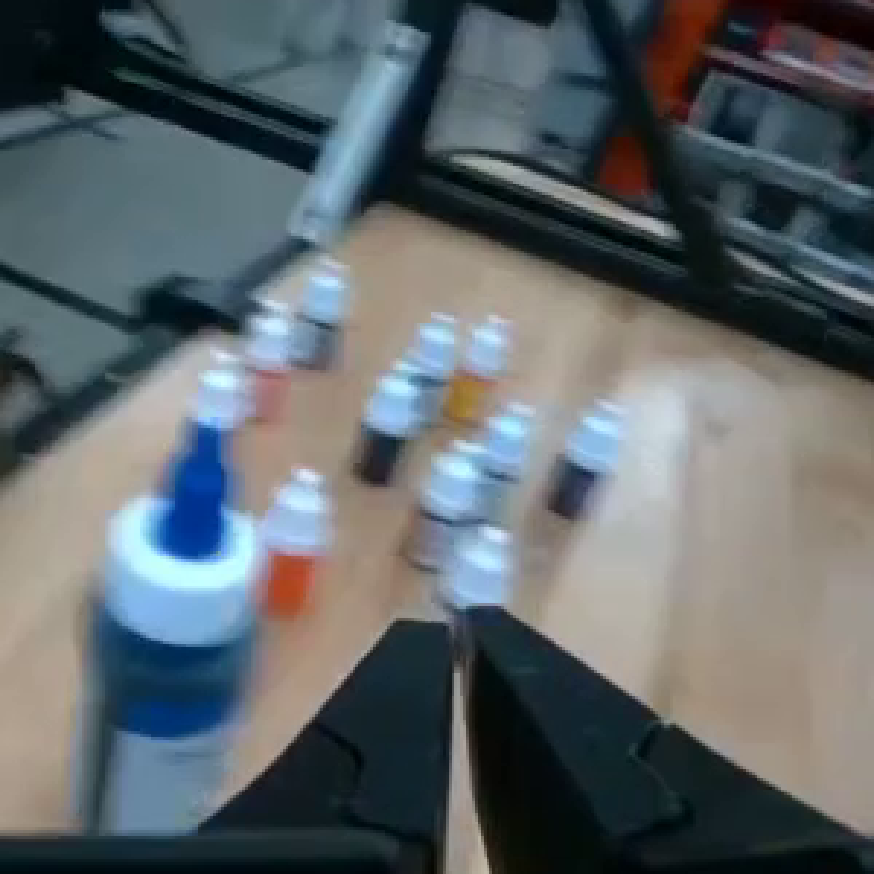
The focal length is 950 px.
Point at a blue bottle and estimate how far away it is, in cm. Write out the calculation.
Location: (182, 572)
Endpoints: (96, 597), (256, 613)
Size in the image = √((256 - 96)² + (613 - 597)²) = 161 px
Real size ≈ 2.9 cm
Distance = focal length × real size / size in the image = 950 × 2.9 / 161 = 17.1 cm
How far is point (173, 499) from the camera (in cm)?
16.5
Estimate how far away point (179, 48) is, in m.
0.678
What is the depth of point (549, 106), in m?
2.590
